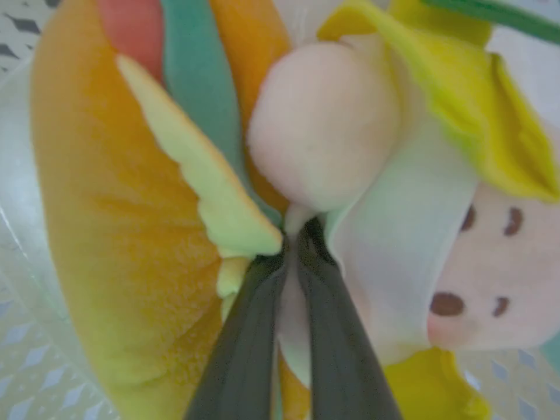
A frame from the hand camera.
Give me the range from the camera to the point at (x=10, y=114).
It's roughly 11.5 centimeters from the lens.
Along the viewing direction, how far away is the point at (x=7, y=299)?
12.3 centimeters or so.
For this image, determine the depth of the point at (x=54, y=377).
Looks like 12.8 centimeters.
